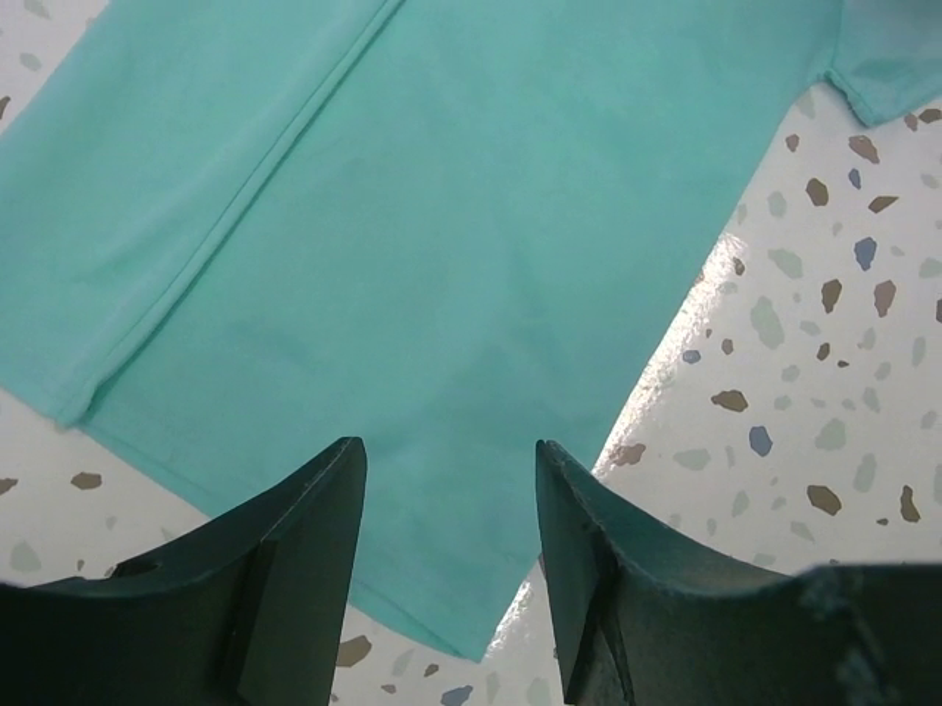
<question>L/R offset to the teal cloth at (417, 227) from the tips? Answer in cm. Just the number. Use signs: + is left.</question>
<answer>2.3</answer>
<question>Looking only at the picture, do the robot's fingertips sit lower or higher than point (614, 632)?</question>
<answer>Higher</answer>
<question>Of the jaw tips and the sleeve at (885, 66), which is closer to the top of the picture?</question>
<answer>The sleeve at (885, 66)</answer>
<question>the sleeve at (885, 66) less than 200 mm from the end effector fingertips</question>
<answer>No</answer>
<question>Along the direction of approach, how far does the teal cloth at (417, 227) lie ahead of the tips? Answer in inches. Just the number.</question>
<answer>6.6</answer>
